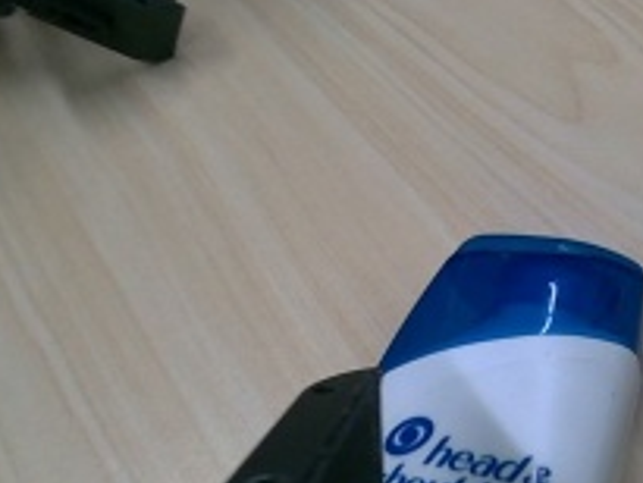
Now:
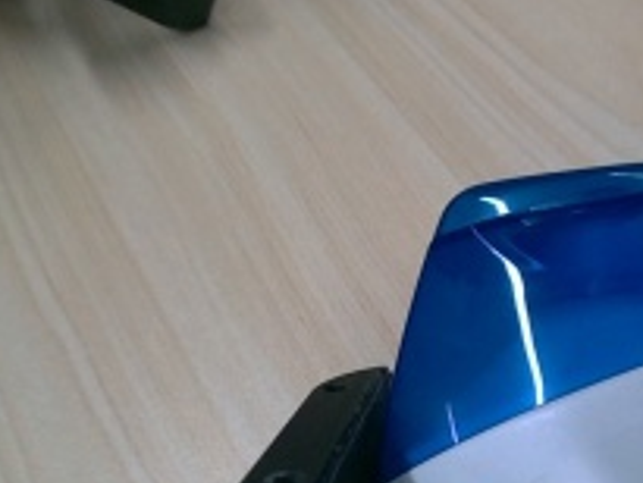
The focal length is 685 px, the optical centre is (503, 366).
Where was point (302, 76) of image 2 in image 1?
[261, 96]
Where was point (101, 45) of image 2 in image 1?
[77, 80]
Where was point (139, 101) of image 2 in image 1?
[112, 128]
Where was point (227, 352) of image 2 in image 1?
[195, 350]
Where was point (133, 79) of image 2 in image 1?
[106, 109]
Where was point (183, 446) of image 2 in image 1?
[155, 438]
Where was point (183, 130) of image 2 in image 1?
[152, 151]
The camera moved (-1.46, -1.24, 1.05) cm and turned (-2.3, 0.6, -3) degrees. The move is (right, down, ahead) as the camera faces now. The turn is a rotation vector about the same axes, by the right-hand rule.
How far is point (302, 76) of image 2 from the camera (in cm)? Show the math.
In image 1: (261, 96)
Lens distortion: small
Corrected for the turn = (261, 96) rotated by (2.3, -0.6, 3) degrees = (264, 50)
Parallax in x = 264 − 302 = -38 px
Pixels from centre = 264 − 503 = -239 px
Depth = (focal length × move right − pixels from centre × move ahead) / parallax = (685 × (-1.46) − (-239) × 1.05) / (-38) = (-1000.1 − (-250.95)) / (-38) = -749.15 / (-38) = 19.7 cm
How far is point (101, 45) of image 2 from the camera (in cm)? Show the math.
In image 1: (77, 80)
Lens distortion: small
Corrected for the turn = (77, 80) rotated by (2.3, -0.6, 3) degrees = (76, 22)
Parallax in x = 76 − 101 = -25 px
Pixels from centre = 76 − 503 = -427 px
Depth = (focal length × move right − pixels from centre × move ahead) / parallax = (685 × (-1.46) − (-427) × 1.05) / (-25) = (-1000.1 − (-448.35)) / (-25) = -551.75 / (-25) = 22.1 cm
